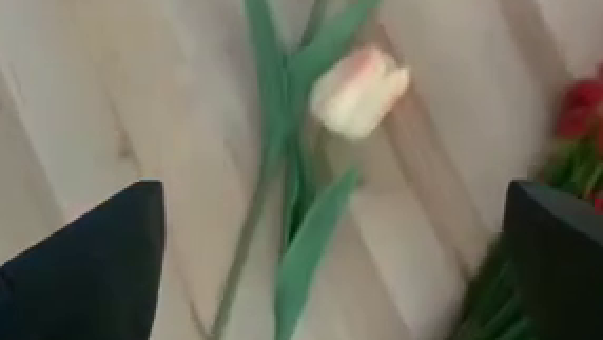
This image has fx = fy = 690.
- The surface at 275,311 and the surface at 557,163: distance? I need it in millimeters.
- 158 mm
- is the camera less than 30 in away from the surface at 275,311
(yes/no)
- Yes
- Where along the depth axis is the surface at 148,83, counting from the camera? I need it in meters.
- 0.348 m
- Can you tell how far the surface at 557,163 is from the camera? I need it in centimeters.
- 34.0 cm
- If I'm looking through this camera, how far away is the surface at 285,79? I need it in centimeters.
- 33.5 cm
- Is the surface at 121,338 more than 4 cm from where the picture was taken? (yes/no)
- Yes
